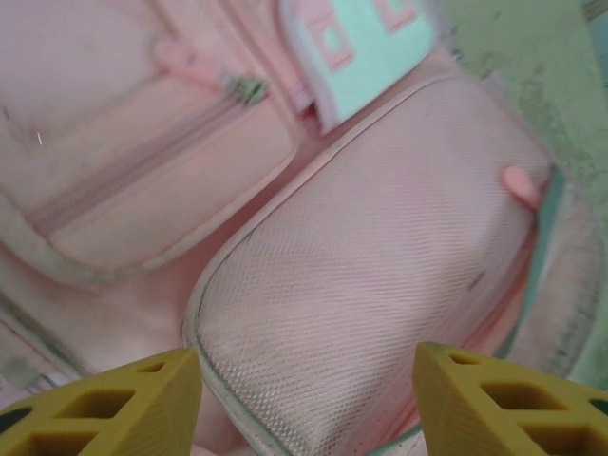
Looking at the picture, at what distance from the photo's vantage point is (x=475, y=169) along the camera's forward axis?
20.4cm

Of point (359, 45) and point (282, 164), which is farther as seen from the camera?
point (359, 45)

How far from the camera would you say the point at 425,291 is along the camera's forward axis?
17.5 centimetres

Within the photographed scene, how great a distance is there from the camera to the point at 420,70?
0.736ft

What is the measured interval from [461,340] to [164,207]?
0.149 metres

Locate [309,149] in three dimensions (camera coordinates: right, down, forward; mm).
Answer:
(4, -36, 175)

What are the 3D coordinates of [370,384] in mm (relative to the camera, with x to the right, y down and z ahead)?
(29, 66, 154)

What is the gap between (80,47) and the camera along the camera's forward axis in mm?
131

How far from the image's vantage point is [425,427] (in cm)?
8.7

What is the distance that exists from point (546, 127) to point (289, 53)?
0.407m

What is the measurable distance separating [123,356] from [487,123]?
8.64 inches

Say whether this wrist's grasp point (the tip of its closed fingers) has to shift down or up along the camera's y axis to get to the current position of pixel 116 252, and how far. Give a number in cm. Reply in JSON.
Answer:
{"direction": "up", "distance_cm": 2.5}

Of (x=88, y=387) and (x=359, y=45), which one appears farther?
(x=359, y=45)

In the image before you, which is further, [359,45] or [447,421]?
[359,45]

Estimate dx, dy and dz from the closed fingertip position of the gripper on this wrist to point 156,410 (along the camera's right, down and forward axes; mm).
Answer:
(-28, 1, -24)

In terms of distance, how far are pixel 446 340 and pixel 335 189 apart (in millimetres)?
89

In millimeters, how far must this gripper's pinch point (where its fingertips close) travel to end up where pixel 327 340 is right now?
57

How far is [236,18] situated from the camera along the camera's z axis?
160mm

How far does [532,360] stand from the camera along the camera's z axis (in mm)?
181

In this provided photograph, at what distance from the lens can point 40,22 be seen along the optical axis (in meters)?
0.126

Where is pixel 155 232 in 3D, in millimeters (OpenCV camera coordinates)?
(-52, 2, 132)

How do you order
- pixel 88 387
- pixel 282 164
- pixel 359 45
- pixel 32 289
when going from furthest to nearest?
pixel 359 45 → pixel 282 164 → pixel 32 289 → pixel 88 387

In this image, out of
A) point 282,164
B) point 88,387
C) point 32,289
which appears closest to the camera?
point 88,387

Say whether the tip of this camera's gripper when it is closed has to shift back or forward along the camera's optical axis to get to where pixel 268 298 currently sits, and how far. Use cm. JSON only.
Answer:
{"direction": "forward", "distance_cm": 4.8}

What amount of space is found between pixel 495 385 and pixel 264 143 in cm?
11.8

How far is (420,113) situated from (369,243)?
84mm

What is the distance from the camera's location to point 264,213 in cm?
15.1
